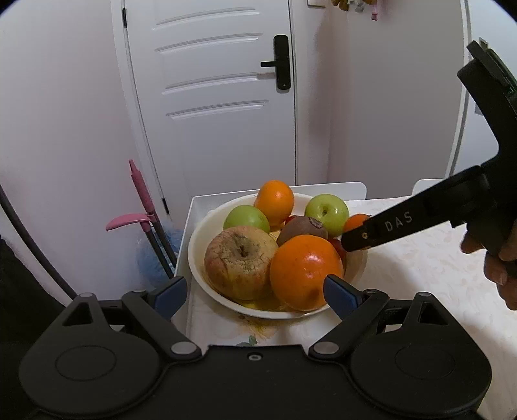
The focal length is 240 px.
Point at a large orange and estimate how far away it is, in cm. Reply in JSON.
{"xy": [302, 263], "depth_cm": 17.7}
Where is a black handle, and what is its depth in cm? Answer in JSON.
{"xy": [280, 41], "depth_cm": 86.4}
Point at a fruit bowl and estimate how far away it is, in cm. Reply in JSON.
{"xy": [210, 226], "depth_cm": 30.8}
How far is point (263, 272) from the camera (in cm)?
20.6
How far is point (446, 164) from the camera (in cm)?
43.4
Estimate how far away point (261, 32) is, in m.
0.842
